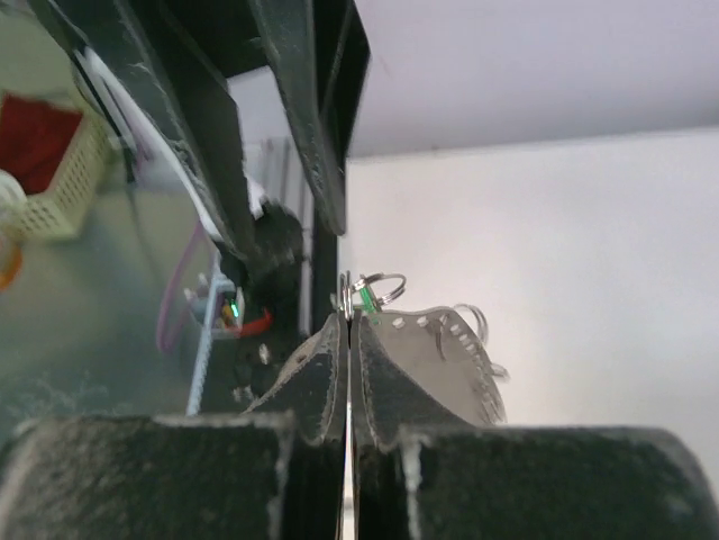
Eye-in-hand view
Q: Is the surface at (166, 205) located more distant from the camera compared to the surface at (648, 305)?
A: Yes
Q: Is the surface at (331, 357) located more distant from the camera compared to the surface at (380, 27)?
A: No
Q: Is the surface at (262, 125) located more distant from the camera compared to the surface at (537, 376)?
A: Yes
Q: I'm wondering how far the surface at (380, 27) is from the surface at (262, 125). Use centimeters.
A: The 3D distance between the surface at (262, 125) and the surface at (380, 27) comes to 24.0 cm.
